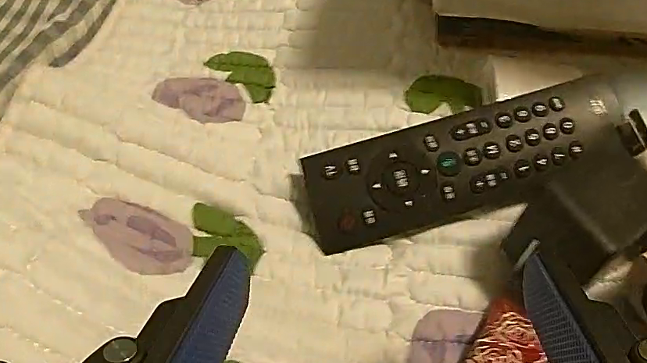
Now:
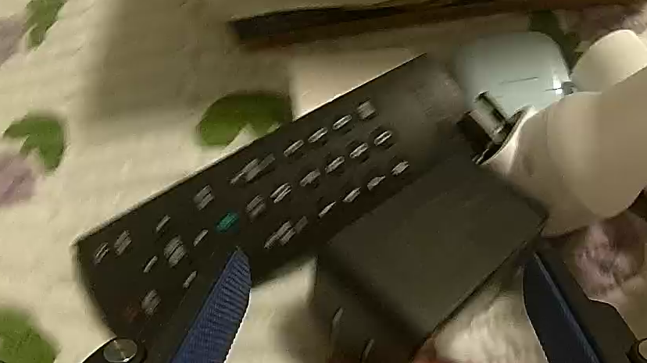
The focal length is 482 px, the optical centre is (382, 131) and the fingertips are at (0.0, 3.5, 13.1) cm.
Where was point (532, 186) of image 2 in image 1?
out of view
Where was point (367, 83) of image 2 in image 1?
[559, 85]
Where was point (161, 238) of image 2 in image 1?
[389, 167]
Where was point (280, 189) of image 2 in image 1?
[491, 148]
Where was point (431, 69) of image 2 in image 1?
[602, 84]
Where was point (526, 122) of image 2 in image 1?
out of view
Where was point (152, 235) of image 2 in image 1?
[382, 163]
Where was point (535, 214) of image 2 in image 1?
out of view
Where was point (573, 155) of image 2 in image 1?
out of view
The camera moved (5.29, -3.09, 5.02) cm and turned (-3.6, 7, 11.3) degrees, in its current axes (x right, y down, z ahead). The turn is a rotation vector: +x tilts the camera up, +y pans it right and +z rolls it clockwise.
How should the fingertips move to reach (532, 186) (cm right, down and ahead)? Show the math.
Match in image 1: out of view, so can't triangulate
Depth ≈ 14.5 cm
Right of the camera ≈ 4.7 cm
Down from the camera ≈ 1.7 cm
From the fingertips = (right, down, depth) − fingertips = (4.7, 1.7, 14.5) − (0.0, 3.5, 13.1) = (4.7, -1.8, 1.4) cm
Between the fingers? no
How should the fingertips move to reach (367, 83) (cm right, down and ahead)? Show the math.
Match in image 1: (559, 85)
Lens distortion: too large to triangulate
Depth ≈ 16.7 cm
Right of the camera = (x − centre x) × depth / focal length = (367 − 382) × 16.7 / 482 = -0.5 cm
Down from the camera = (y − centre y) × depth / focal length = (83 − 131) × 16.7 / 482 = -1.7 cm
From the fingertips = (right, down, depth) − fingertips = (-0.5, -1.7, 16.7) − (0.0, 3.5, 13.1) = (-0.5, -5.2, 3.6) cm
Between the fingers? no
